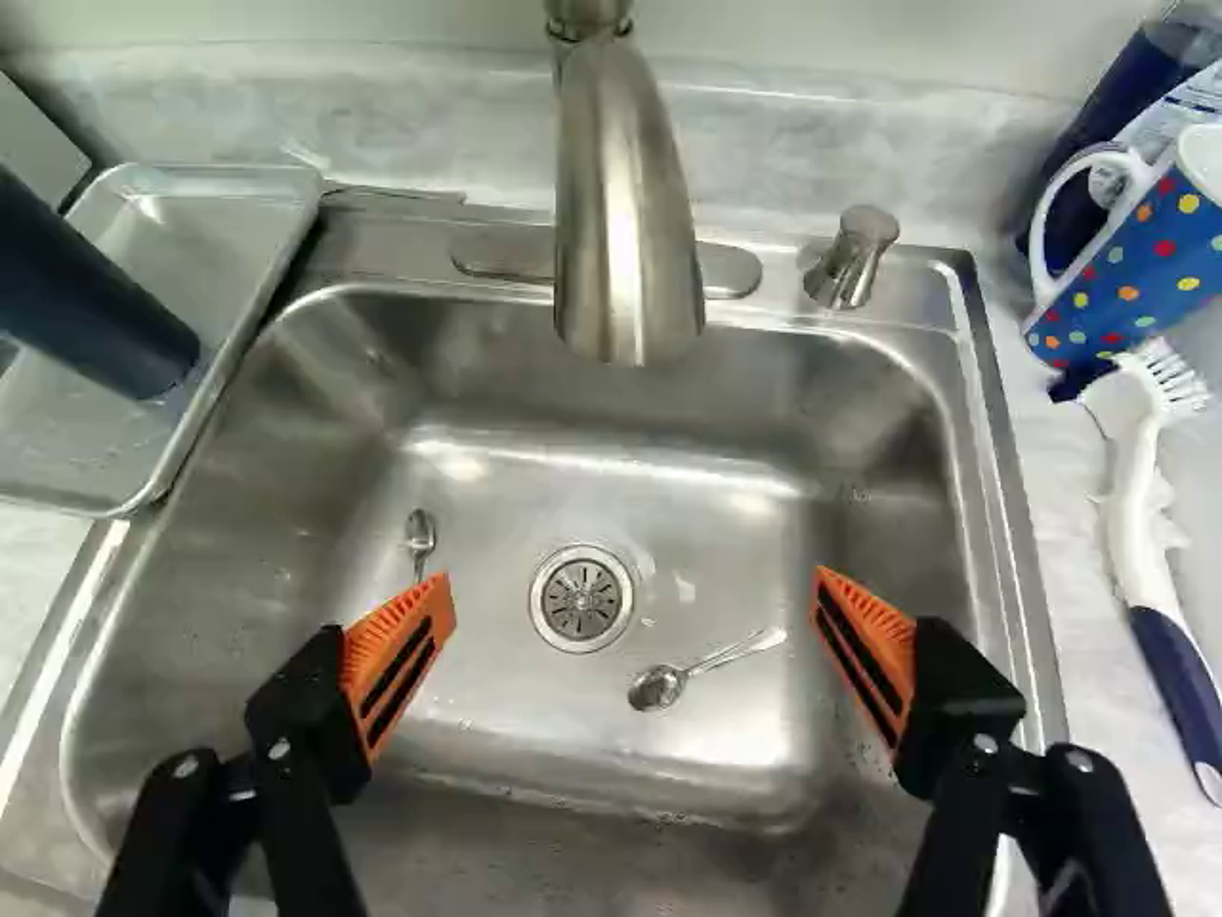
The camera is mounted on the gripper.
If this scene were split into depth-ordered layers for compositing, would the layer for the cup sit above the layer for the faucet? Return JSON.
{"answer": "no"}

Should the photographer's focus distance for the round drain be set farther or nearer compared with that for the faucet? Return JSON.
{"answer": "farther"}

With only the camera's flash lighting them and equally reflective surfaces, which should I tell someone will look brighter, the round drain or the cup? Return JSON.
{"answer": "the cup"}

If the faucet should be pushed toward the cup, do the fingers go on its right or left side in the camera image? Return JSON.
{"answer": "left"}

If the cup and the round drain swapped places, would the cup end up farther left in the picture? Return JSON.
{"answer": "yes"}

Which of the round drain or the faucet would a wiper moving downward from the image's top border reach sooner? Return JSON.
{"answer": "the faucet"}

